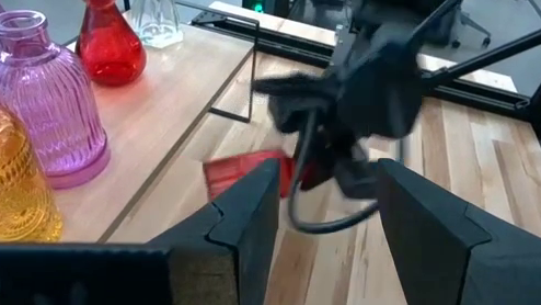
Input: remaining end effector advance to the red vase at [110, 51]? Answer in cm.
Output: 26.7 cm
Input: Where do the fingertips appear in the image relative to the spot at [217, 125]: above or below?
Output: below
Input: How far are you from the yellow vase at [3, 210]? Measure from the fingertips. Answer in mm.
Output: 195 mm
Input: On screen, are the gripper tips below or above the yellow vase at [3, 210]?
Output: above
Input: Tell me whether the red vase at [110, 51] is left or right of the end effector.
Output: left
